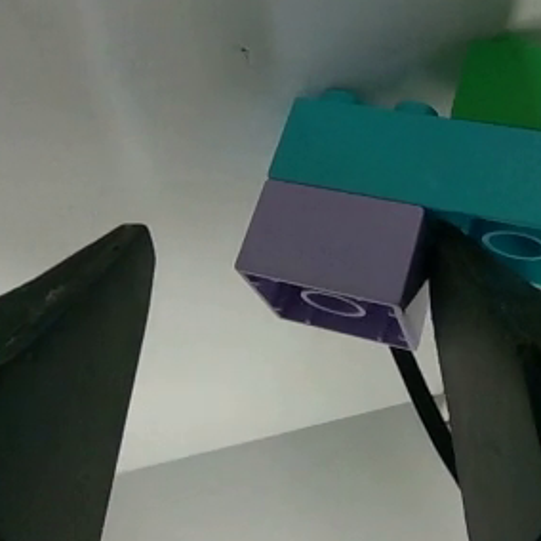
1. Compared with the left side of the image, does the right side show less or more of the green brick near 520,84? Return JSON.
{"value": "more"}
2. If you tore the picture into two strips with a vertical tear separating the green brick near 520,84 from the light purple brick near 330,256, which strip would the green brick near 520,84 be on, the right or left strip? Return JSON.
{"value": "right"}
